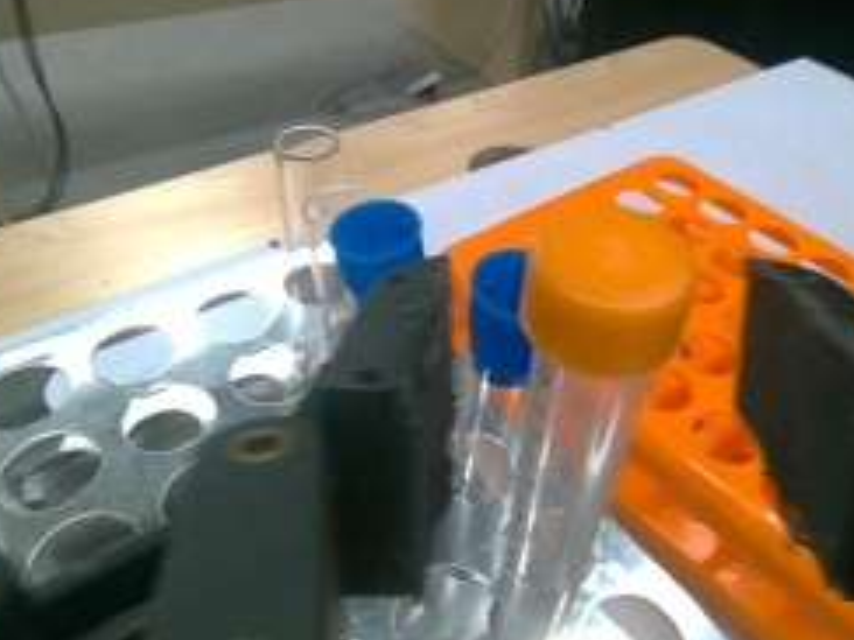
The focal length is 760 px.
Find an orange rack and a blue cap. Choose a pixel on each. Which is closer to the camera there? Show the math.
Orange rack: at (694, 498), depth ~ 19.3 cm
Blue cap: at (379, 229), depth ~ 13.5 cm
Comparison: 13.5 < 19.3
Closer: blue cap
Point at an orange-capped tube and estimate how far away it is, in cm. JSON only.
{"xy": [610, 267], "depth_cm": 8.8}
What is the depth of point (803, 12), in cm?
118.9
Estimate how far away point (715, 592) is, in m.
0.204
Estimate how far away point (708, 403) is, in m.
0.211
